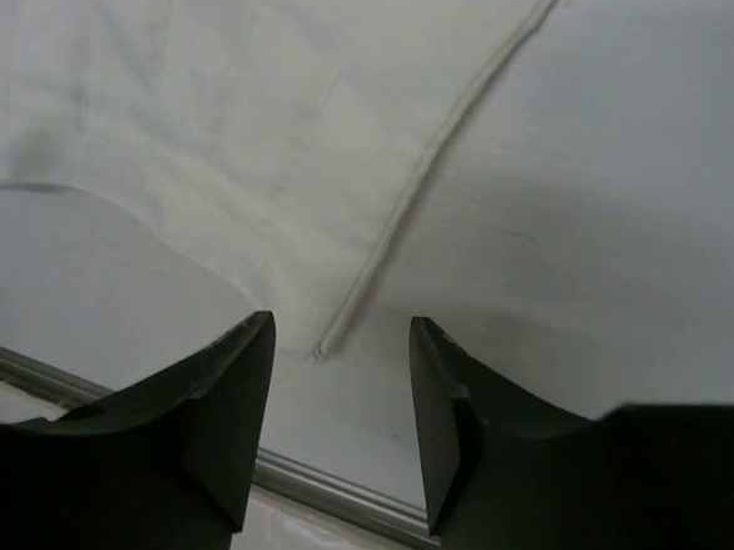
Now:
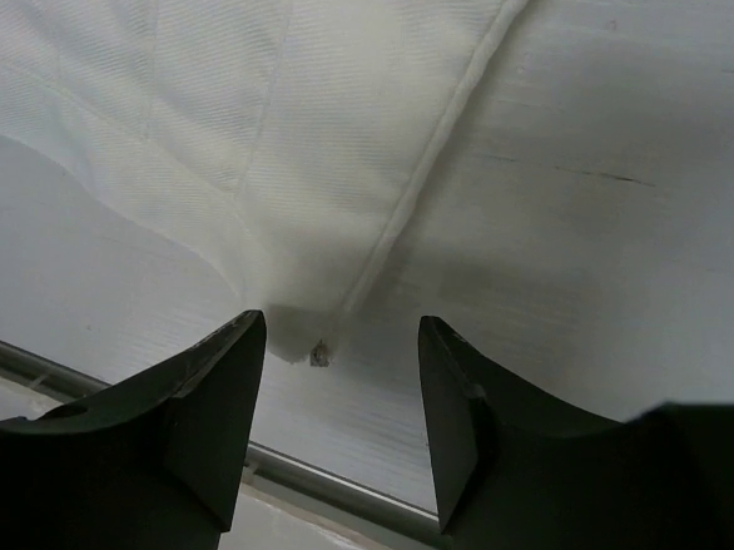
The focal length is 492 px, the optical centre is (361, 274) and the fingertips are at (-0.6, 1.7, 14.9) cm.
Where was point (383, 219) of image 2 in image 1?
[367, 255]
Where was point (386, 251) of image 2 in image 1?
[368, 278]
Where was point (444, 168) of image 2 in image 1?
[406, 225]
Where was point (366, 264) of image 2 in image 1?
[354, 287]
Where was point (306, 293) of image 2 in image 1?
[310, 309]
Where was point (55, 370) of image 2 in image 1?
[82, 392]
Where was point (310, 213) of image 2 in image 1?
[317, 251]
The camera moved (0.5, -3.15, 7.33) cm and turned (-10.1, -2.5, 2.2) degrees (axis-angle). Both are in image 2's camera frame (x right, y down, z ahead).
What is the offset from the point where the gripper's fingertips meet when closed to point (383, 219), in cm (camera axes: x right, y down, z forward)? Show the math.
In image 1: (367, 255)
Lens distortion: small
Without the rotation = (367, 255) rotated by (10.1, 2.5, -2.2) degrees = (386, 166)
Shift in y = 166 - 219 = -53 px
Pixels from centre = 166 - 274 = -108 px
Depth = (focal length * move down - pixels from centre * move ahead) / shift = (492 * (-3.15) - (-108) * 7.33) / (-53) = (-1549.8 - (-791.64)) / (-53) = -758.16 / (-53) = 14.3 cm
Right of the camera = (x - centre x) * depth / focal length = (383 - 361) * 14.3 / 492 = 0.6 cm
Down from the camera = (y - centre y) * depth / focal length = (219 - 274) * 14.3 / 492 = -1.6 cm
From the fingertips = (right, down, depth) - fingertips = (0.6, -1.6, 14.3) - (-0.6, 1.7, 14.9) = (1.2, -3.3, -0.6) cm
Would closing now pinch that exact spot? no
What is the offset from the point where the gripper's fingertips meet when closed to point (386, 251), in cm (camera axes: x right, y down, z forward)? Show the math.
In image 1: (368, 278)
Lens distortion: small
Without the rotation = (368, 278) rotated by (10.1, 2.5, -2.2) degrees = (388, 190)
Shift in y = 190 - 251 = -61 px
Pixels from centre = 190 - 274 = -84 px
Depth = (focal length * move down - pixels from centre * move ahead) / shift = (492 * (-3.15) - (-84) * 7.33) / (-61) = (-1549.8 - (-615.72)) / (-61) = -934.08 / (-61) = 15.3 cm
Right of the camera = (x - centre x) * depth / focal length = (386 - 361) * 15.3 / 492 = 0.8 cm
Down from the camera = (y - centre y) * depth / focal length = (251 - 274) * 15.3 / 492 = -0.7 cm
From the fingertips = (right, down, depth) - fingertips = (0.8, -0.7, 15.3) - (-0.6, 1.7, 14.9) = (1.4, -2.4, 0.4) cm
Would closing now pinch that exact spot? no
